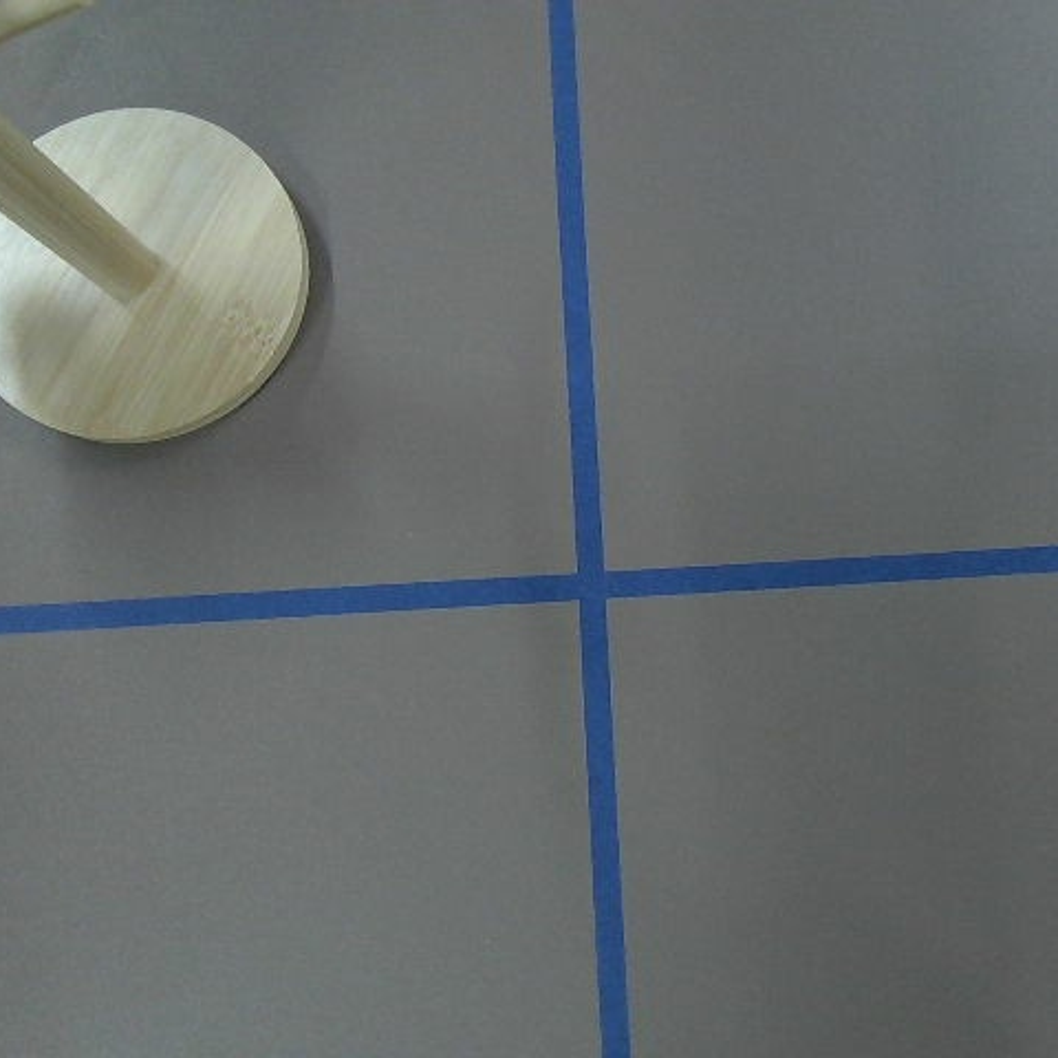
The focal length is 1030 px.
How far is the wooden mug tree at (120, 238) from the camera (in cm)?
39.1
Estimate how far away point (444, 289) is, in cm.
39.2
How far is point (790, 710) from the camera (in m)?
0.377
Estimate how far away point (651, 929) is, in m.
0.367
